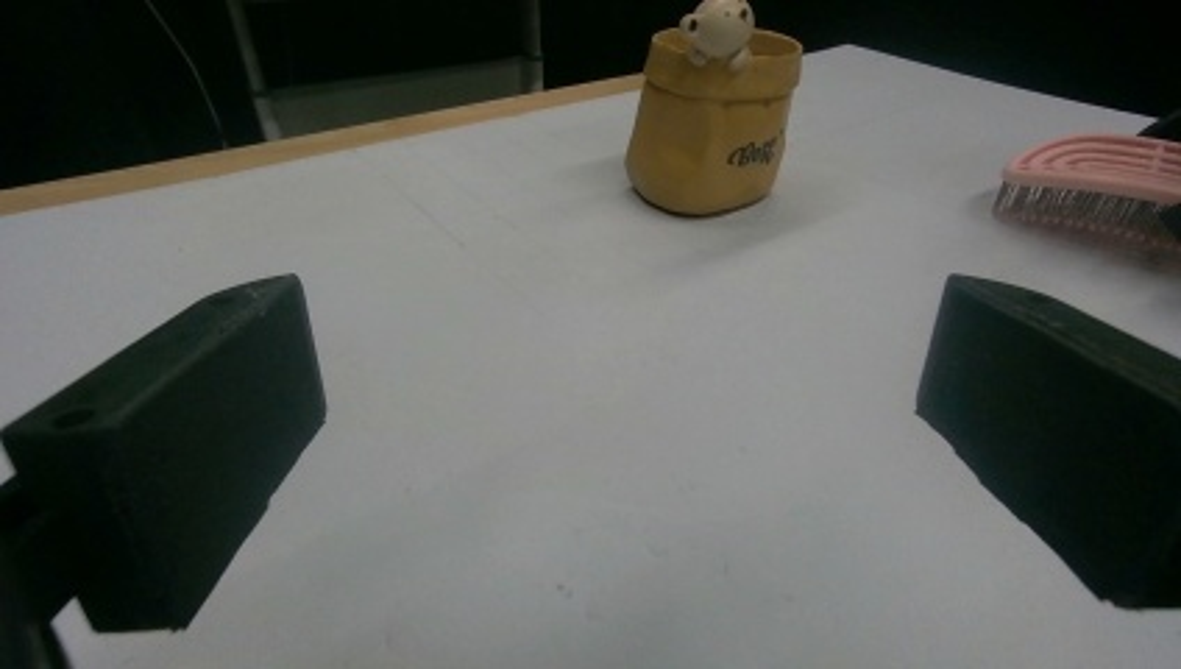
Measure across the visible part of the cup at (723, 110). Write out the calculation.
Real size ≈ 7.4 cm
Edges: (642, 92), (786, 124)
Apparent size = √((786 - 642)² + (124 - 92)²) = 148 px
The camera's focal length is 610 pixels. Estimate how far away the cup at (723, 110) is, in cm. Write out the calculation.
Distance = focal length × real size / apparent size = 610 × 7.4 / 148 = 30.5 cm
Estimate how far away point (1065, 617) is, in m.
0.150
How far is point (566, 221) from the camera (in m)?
0.310
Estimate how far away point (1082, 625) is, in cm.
14.8
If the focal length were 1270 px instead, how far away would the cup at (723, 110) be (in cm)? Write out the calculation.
Distance = focal length × real size / apparent size = 1270 × 7.4 / 148 = 63.5 cm
